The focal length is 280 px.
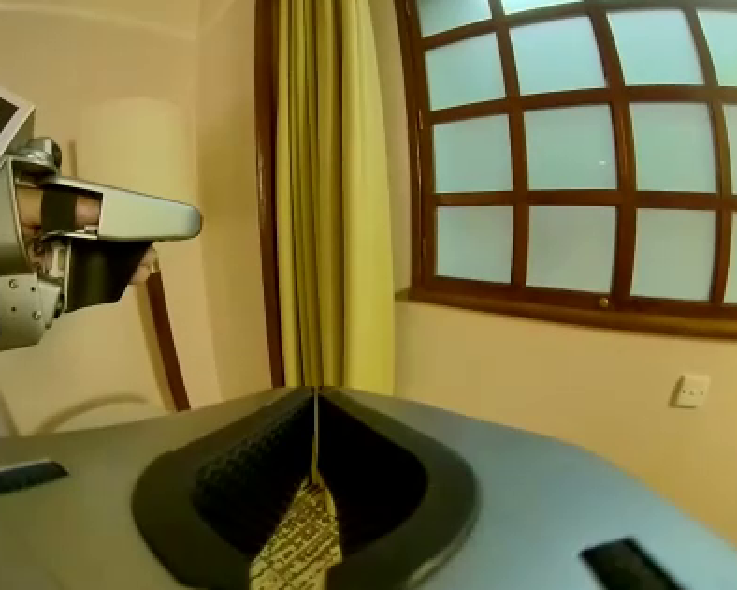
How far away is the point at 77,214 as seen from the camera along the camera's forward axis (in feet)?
0.365

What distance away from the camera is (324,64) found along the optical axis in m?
0.611

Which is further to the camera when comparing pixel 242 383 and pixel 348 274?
pixel 242 383

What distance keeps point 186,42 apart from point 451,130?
4.339ft

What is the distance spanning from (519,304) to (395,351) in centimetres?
46.1

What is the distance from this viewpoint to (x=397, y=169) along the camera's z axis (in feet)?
2.869

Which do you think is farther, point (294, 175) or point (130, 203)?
point (294, 175)

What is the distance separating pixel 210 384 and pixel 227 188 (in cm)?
106.6

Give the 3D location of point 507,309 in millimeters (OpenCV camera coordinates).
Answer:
(399, 51, 800)

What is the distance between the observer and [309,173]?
78.5cm

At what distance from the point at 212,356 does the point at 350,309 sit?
40.74 inches

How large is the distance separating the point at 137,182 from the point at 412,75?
3.088ft

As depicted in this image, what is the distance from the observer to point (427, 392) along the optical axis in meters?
1.025

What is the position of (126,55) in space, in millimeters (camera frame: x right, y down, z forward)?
(-1003, -988, 645)

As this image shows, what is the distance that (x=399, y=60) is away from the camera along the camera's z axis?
74.6 cm

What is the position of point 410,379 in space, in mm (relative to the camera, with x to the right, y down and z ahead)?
(156, 308, 1051)

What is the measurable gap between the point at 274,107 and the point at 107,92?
2.511ft

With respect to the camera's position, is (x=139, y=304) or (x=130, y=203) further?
(x=139, y=304)

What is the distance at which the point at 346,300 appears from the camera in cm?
75.8

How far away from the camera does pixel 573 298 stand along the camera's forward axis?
70.7 cm

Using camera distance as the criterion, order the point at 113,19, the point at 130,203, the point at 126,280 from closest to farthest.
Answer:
the point at 130,203 → the point at 126,280 → the point at 113,19

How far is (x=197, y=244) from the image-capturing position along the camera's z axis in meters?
1.170

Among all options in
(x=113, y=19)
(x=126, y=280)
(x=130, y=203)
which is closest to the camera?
(x=130, y=203)
